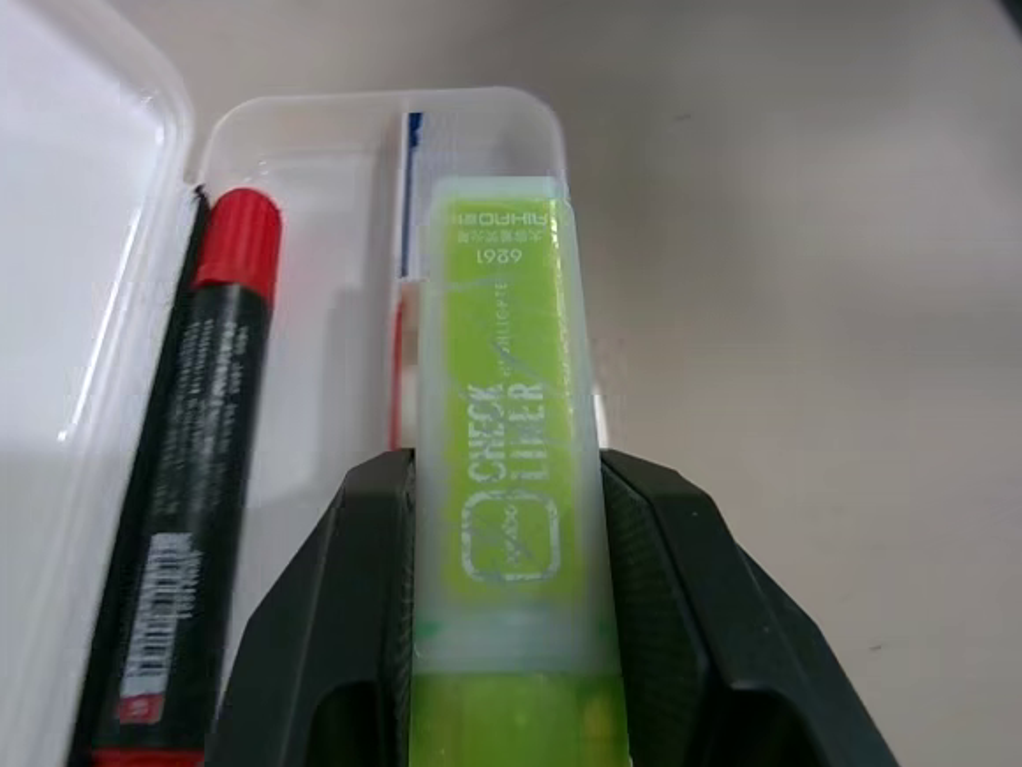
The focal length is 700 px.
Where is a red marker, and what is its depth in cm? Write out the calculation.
Location: (191, 513)
Edge pixels: (152, 485), (244, 504)
Size in the image = √((244 − 152)² + (504 − 485)²) = 94 px
Actual size ≈ 1.6 cm
Depth = focal length × actual size / size in the image = 700 × 1.6 / 94 = 11.9 cm
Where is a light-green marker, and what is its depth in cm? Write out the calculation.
Location: (501, 466)
Edge pixels: (416, 510), (603, 510)
Size in the image = 603 − 416 = 187 px
Actual size ≈ 2.3 cm
Depth = focal length × actual size / size in the image = 700 × 2.3 / 187 = 8.6 cm
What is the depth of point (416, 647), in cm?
8.0
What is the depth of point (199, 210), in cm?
15.6
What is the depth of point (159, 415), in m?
0.128
